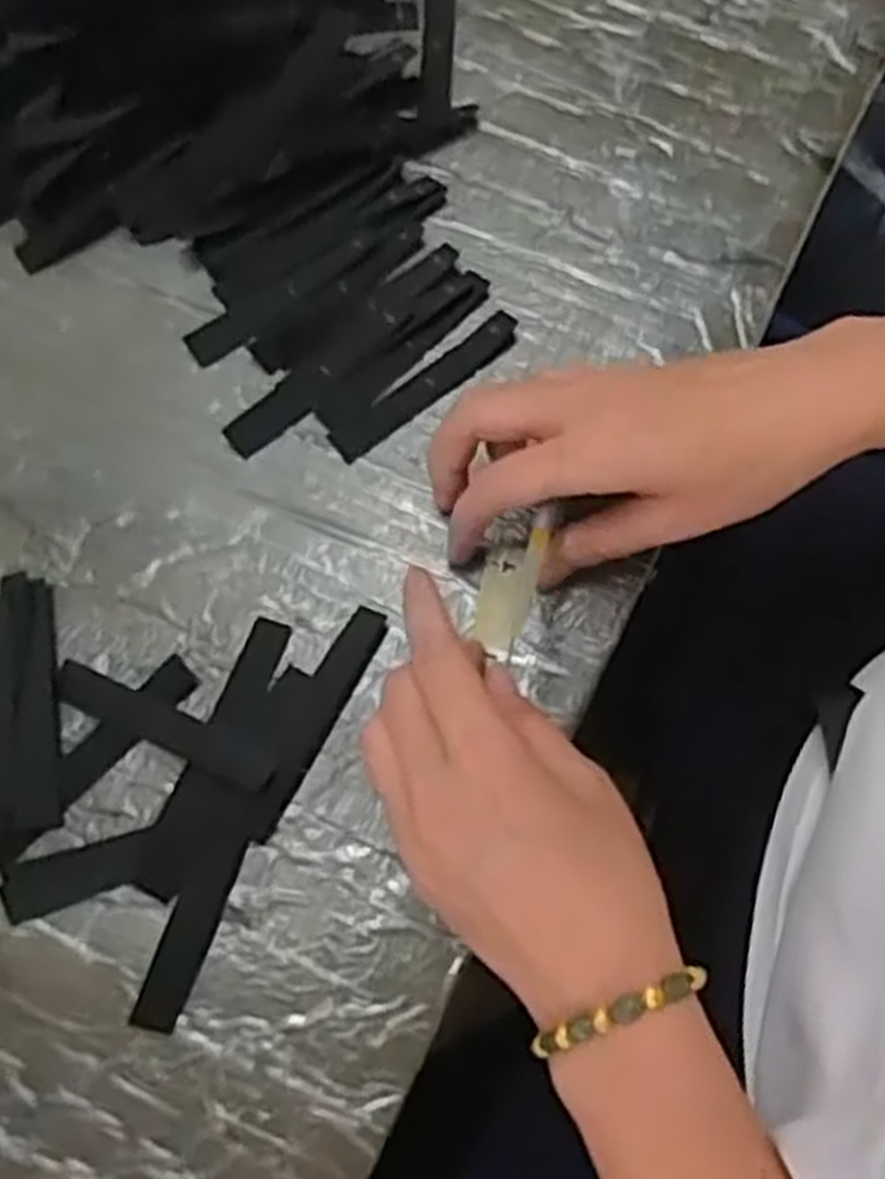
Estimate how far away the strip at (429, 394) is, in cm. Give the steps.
Endpoints: (335, 451), (516, 324)
Real size ~ 9.0 cm
Size in the image = sqrt((516 - 335)**2 + (451 - 324)**2) = 221 px
Focal length ~ 1070 px
Distance from the camera = focal length * real size / size in the image = 1070 * 9.0 / 221 = 43.6 cm
